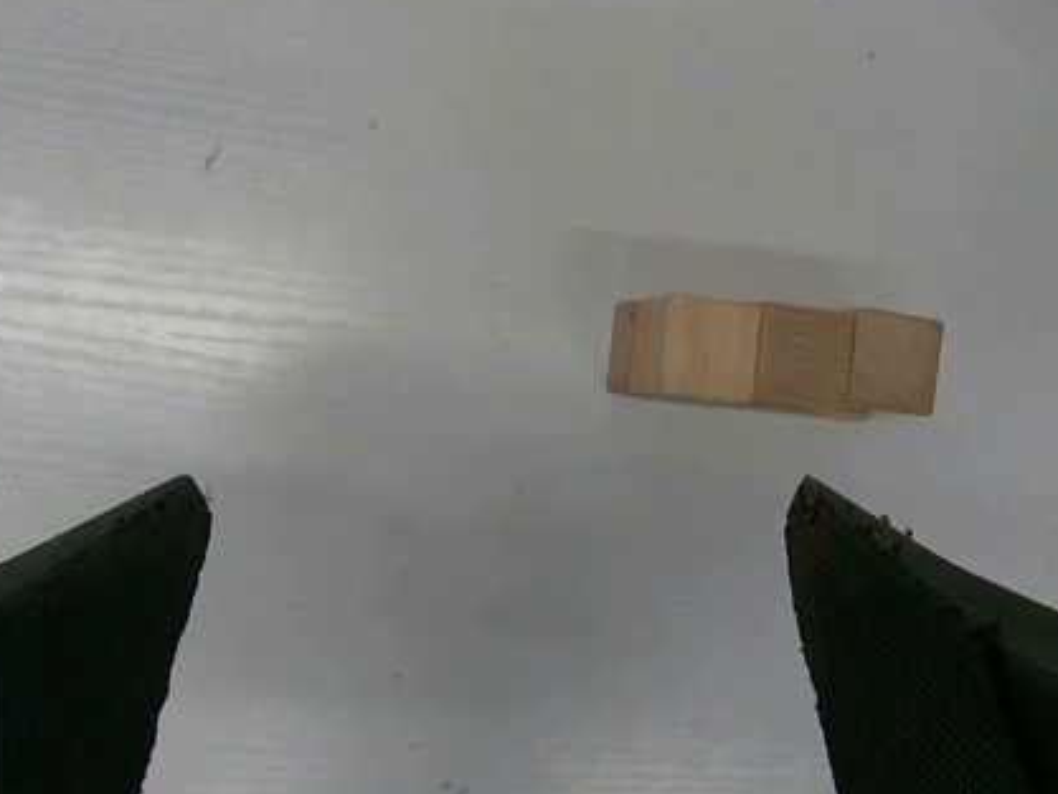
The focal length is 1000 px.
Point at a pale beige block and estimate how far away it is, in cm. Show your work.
Location: (894, 346)
Edges: (890, 410), (900, 316)
Span in the image = √((900 - 890)² + (410 - 316)²) = 95 px
Physical span ≈ 2.9 cm
Distance = focal length × physical span / span in the image = 1000 × 2.9 / 95 = 30.5 cm
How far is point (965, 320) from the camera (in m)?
0.36
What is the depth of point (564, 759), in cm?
32.7
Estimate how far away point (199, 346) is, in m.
0.30
